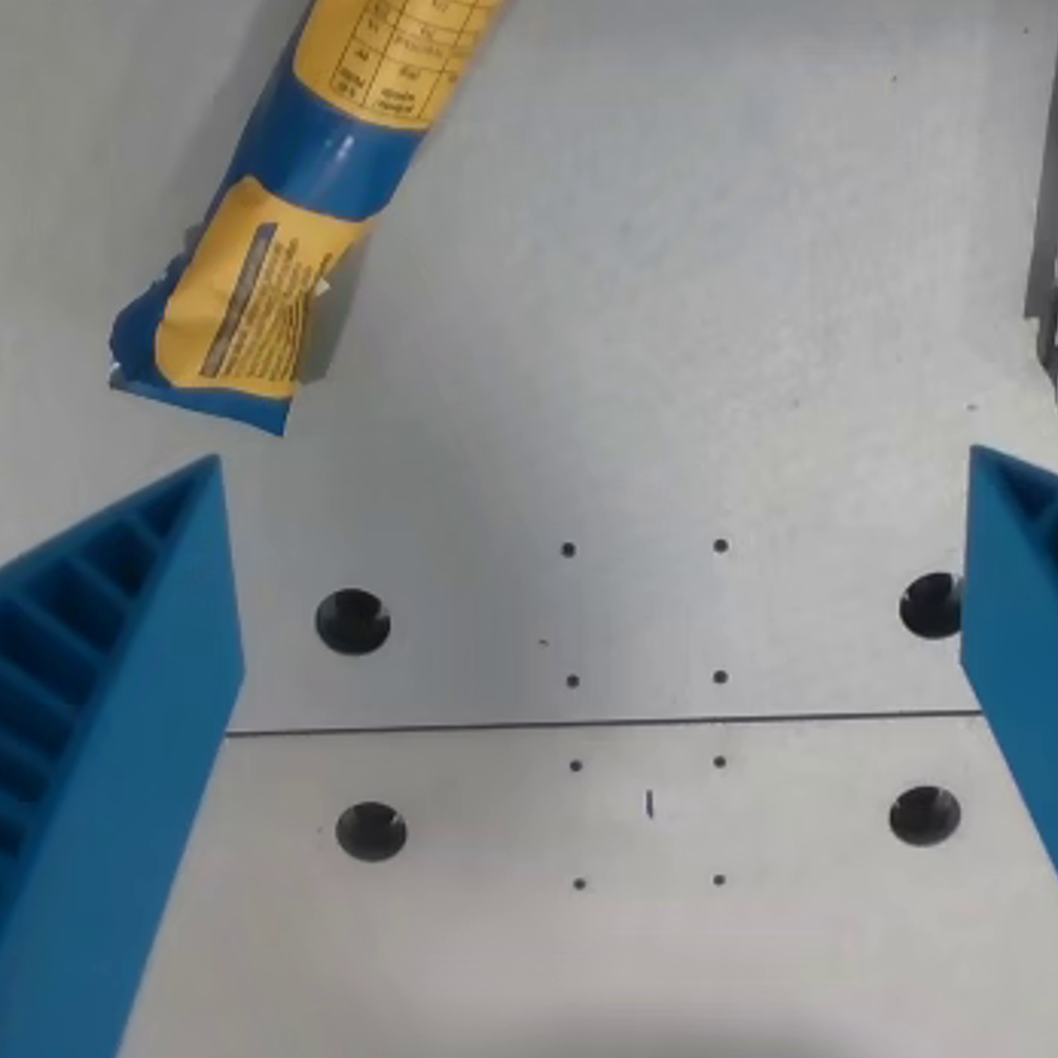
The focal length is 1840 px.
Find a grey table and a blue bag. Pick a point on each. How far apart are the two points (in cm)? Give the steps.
Grey table: at (730, 221), depth ≈ 40.5 cm
Blue bag: at (367, 80), depth ≈ 35.3 cm
Gap in the image plane ≈ 7.5 cm
Depth gap = 40.5 − 35.3 = 5.2 cm
Total distance = √(gap in the image plane² + depth gap²) = √(7.5² + 5.2²) = 9.1 cm
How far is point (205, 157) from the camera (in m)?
0.395
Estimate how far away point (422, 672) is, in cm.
45.4
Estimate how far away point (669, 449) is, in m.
0.430
